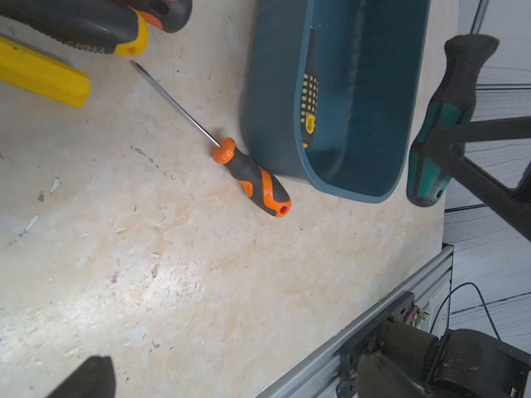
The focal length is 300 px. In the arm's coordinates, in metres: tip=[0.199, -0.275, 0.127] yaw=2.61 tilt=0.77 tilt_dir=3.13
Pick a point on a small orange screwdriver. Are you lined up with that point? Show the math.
Small orange screwdriver: at (265, 191)
Where the gripper would land if lowered straight down: (108, 267)
Offset right in the picture ≈ 0.108 m
Offset up in the picture ≈ 0.038 m
Picture right, in the arm's axes = (cos(yaw), sin(yaw)) = (cos(2.61), sin(2.61)) = (-0.862, 0.507)
Picture up, in the arm's axes = (-sin(yaw), cos(yaw)) = (-0.507, -0.862)
Move = offset right · picture right + offset up · picture up = 0.108 · (-0.862, 0.507) + 0.038 · (-0.507, -0.862) = (-0.112, 0.022) m
Target = tip + move = (0.199, -0.275) + (-0.112, 0.022) = (0.087, -0.253) m
Distance to move = √((-0.112)² + 0.022²) = 0.114 m
Lined up (within 0.02 m)? 0.114 ≥ 0.02, so no
